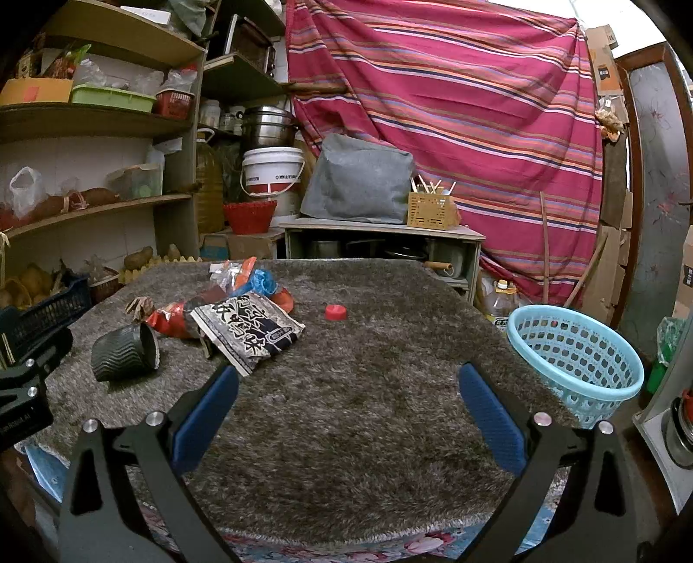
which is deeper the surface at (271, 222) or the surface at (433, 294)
The surface at (271, 222) is more distant.
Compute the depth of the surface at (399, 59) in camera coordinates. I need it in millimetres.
I'd say 970 millimetres.
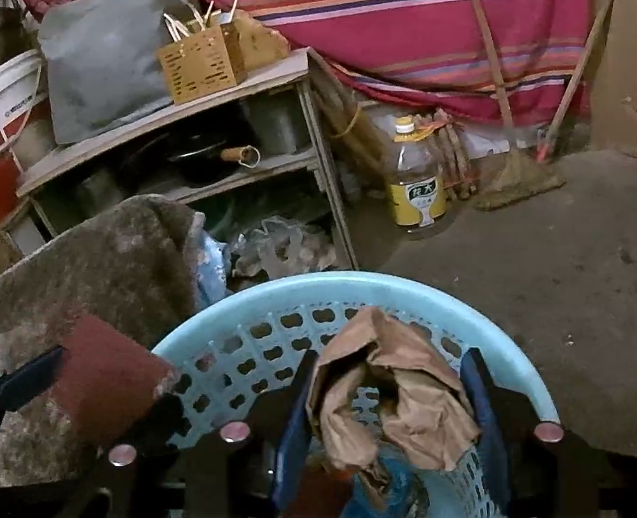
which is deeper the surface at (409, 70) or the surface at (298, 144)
The surface at (409, 70) is more distant.
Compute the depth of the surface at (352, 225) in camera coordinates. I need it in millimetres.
I'd say 1194 millimetres.
